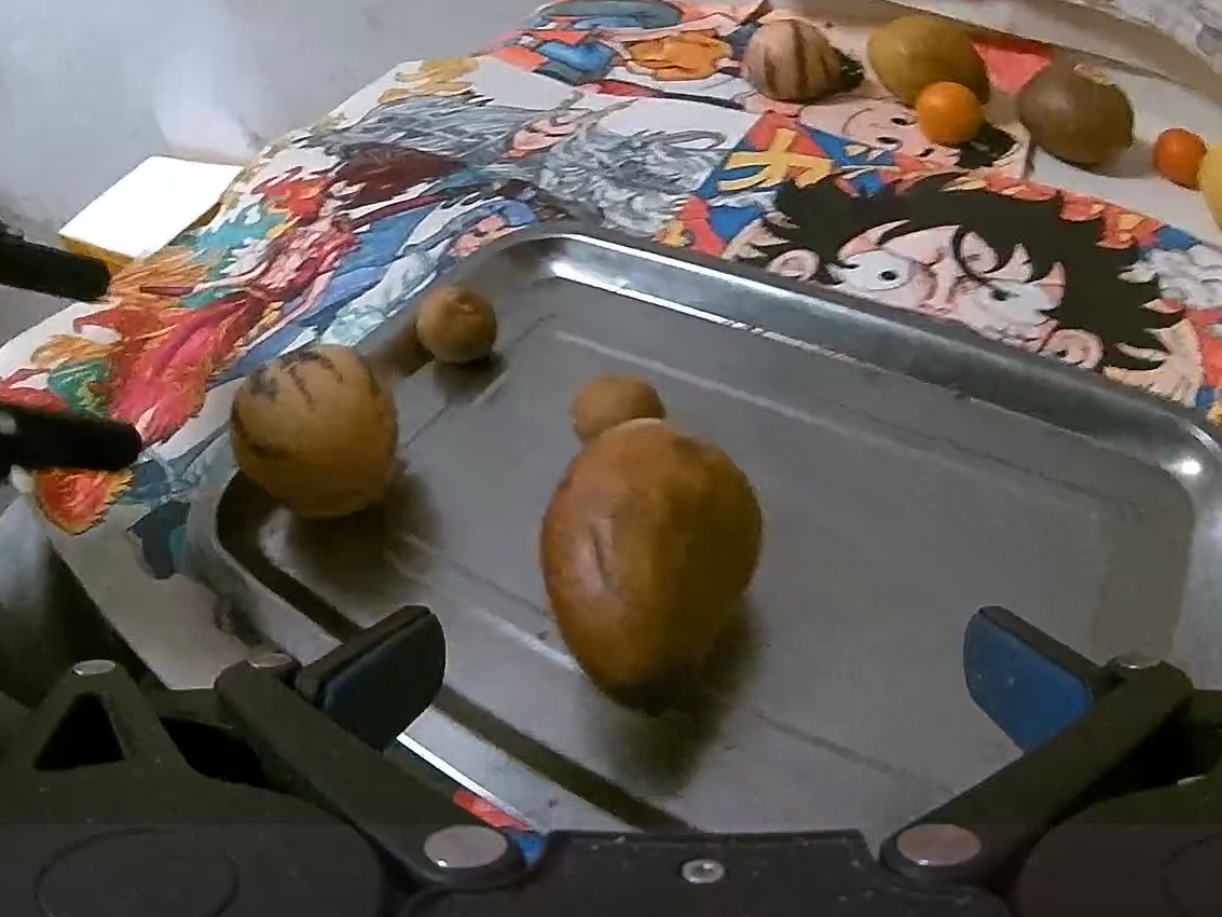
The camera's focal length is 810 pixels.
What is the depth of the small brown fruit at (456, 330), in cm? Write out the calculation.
Actual span: about 2.8 cm
Opposite edges: (456, 286), (456, 364)
Span in pixels = 364 - 286 = 78 px
Distance from the camera = focal length * actual span / span in pixels = 810 * 2.8 / 78 = 29.1 cm
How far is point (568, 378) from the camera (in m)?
0.283
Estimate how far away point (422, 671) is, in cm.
11.2
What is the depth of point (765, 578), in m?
0.221
